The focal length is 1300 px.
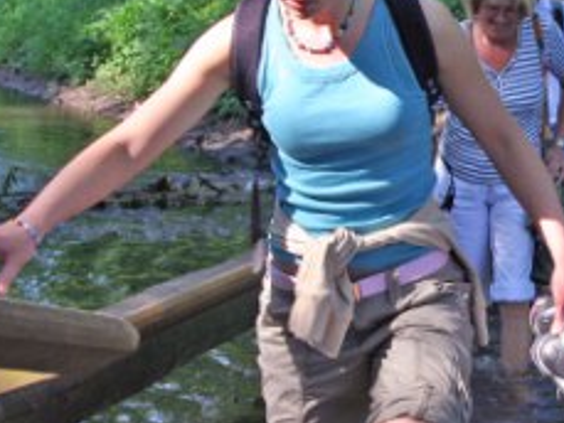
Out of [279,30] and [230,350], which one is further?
[230,350]

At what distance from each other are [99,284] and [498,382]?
3190 millimetres

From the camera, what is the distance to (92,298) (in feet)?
28.3

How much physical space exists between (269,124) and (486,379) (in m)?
4.27

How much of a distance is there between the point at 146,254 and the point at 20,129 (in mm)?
8059

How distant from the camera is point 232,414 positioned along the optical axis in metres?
6.57

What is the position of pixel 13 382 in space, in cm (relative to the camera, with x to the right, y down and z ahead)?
(-82, 53, 426)

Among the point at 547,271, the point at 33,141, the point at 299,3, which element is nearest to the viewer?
the point at 299,3

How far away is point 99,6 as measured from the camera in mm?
23289

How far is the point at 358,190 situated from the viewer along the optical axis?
2961mm

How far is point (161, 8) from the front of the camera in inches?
784

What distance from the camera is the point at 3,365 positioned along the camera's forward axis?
3.70 meters

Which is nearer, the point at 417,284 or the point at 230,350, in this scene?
the point at 417,284

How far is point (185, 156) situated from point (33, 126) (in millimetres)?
3036

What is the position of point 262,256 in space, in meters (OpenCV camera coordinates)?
(-0.05, 0.11, 3.36)

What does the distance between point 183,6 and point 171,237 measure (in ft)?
32.5

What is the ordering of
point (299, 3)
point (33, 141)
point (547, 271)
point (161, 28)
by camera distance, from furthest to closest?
point (161, 28) > point (33, 141) > point (547, 271) > point (299, 3)

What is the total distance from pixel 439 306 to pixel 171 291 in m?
2.69

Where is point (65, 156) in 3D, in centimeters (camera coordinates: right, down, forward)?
(-239, -64, 1515)

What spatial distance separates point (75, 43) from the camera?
22396mm

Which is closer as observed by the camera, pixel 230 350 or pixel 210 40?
pixel 210 40

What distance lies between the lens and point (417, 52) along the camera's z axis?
9.75 feet

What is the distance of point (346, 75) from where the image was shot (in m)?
2.90
